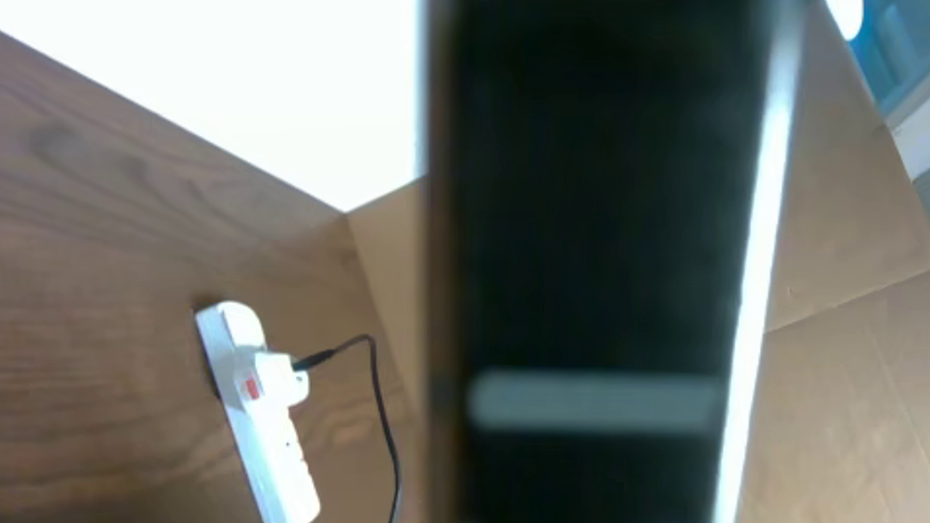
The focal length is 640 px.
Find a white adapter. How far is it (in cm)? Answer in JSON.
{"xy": [262, 387], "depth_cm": 52.3}
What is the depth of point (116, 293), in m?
0.473
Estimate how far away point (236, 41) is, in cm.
56.6
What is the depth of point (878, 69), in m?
2.851
